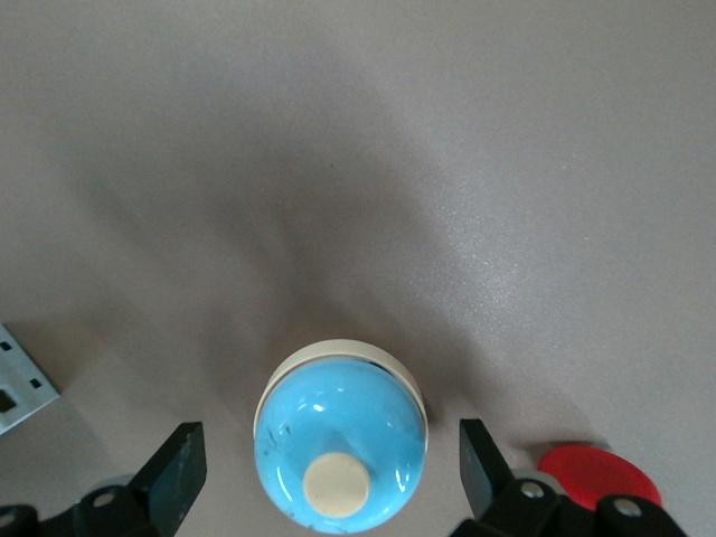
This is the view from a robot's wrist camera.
> Estimate the camera's range to pixel (149, 500). (in centimeters) Number only.
11.2
> Estimate the camera's range to pixel (700, 285). (in centimeters) Number only.
15.6
> Estimate the camera's range to pixel (105, 470). (in centimeters) Number only.
17.0
> Estimate the camera's range to pixel (293, 476). (in centimeters) Number only.
13.1
> Estimate the camera's range to pixel (684, 411). (in centimeters) Number only.
16.3
> Estimate the camera's range to pixel (583, 351). (in centimeters) Number only.
16.0
> What's the range from the camera to pixel (469, 33), in centimeters? Number only.
14.4
> Distance between pixel (149, 500) and pixel (700, 285) please
(in centimeters) Number only.
19.2
